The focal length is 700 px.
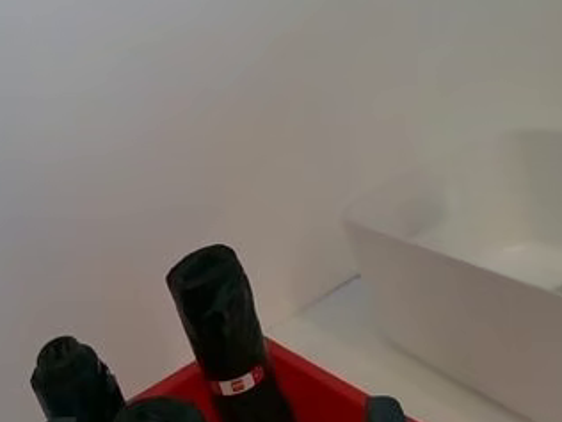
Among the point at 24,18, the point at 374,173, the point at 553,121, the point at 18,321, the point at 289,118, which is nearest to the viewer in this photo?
the point at 24,18

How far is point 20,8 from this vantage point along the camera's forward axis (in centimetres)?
45.1

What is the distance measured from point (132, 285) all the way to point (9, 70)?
0.189 metres

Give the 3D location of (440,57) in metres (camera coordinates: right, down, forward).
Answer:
(0.151, -0.147, 0.694)

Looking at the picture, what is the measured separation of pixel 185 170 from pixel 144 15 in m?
0.123

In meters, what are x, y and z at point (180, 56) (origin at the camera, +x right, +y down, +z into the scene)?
(-0.077, -0.118, 0.529)

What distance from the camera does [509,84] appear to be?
761mm

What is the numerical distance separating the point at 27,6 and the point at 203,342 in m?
0.254

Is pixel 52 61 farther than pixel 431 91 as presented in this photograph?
No

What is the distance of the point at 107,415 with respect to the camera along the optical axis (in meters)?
0.350

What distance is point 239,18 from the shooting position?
1.816 ft

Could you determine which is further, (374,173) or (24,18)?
(374,173)

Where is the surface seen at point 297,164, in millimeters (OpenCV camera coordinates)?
(13, -40, 616)

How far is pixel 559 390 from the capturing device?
0.426 meters

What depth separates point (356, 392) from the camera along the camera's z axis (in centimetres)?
41.9

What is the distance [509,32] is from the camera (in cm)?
74.6

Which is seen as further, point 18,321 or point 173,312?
point 173,312

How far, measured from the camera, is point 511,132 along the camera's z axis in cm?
61.4

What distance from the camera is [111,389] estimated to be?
355 mm

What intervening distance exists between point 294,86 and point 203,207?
0.425 feet

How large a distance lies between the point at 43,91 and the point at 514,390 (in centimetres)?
36.7

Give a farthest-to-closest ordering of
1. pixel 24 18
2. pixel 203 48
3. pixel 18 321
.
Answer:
pixel 203 48 > pixel 18 321 > pixel 24 18

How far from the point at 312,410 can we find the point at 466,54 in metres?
0.419
